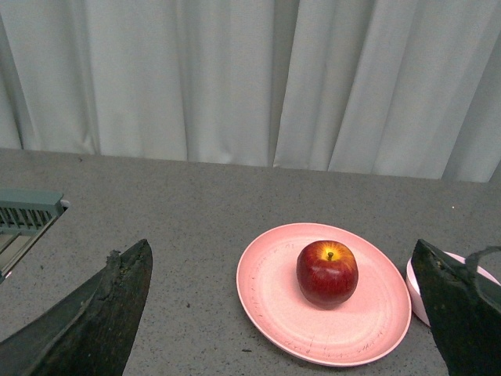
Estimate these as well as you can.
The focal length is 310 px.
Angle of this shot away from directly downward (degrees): 58
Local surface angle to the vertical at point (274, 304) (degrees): 88
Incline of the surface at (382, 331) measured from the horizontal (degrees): 30
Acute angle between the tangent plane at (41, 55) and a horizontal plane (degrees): 87
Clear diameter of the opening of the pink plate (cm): 21.6
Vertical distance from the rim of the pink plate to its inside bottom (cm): 2.3
